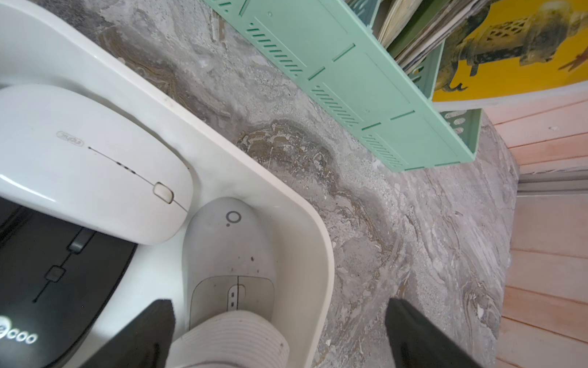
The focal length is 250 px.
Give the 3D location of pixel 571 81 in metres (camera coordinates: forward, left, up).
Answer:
(0.204, -0.221, 0.076)

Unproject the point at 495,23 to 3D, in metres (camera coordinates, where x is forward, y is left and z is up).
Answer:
(0.263, -0.213, 0.159)

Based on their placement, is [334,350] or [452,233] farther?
[452,233]

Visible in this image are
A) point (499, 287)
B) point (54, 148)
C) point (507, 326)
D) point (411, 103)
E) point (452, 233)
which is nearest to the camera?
point (54, 148)

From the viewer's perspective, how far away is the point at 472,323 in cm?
39.5

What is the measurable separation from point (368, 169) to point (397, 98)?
95 mm

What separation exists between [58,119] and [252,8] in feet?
0.513

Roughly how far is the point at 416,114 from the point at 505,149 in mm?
433

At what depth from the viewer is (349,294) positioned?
0.266 metres

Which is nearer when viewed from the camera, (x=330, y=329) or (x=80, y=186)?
(x=80, y=186)

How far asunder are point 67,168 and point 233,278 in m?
0.108

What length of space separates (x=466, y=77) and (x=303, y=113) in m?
0.179

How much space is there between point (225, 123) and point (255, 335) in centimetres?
14.9

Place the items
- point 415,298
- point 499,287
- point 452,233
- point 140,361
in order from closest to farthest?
point 140,361 → point 415,298 → point 452,233 → point 499,287

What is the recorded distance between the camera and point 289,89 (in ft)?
0.802

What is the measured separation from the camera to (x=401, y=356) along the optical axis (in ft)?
0.296

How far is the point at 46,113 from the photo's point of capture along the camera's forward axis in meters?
0.112

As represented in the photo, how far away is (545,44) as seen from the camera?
0.729 ft

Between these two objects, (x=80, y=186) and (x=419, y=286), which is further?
(x=419, y=286)

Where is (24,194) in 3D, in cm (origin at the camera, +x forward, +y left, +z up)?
(10.7, 12.5, -0.4)

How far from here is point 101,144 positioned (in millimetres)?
124

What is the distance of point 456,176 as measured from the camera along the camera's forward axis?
407mm

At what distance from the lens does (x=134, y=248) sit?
0.491 ft
